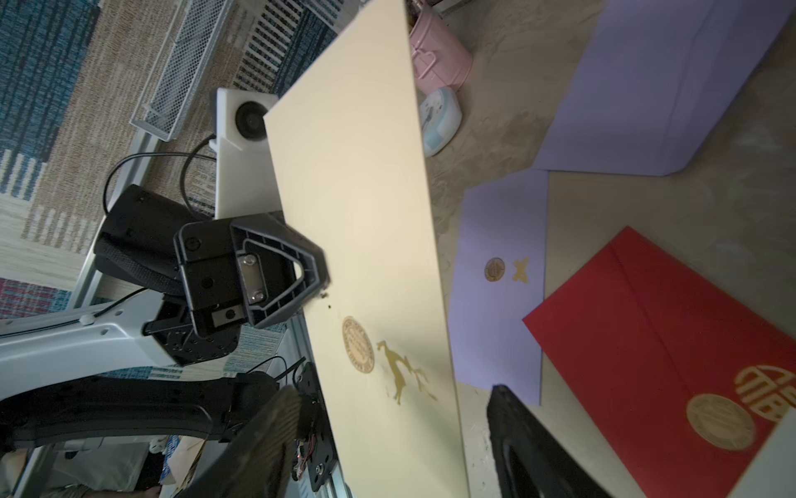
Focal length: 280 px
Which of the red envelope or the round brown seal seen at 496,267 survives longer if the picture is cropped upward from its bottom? The round brown seal
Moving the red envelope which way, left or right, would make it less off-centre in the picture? Left
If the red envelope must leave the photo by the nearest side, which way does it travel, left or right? Right
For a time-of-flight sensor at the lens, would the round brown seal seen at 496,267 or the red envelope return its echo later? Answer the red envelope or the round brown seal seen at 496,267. The round brown seal
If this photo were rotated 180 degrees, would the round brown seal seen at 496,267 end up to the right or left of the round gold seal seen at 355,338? Left
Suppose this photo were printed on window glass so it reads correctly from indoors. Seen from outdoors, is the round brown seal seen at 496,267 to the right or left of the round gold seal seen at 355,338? Left
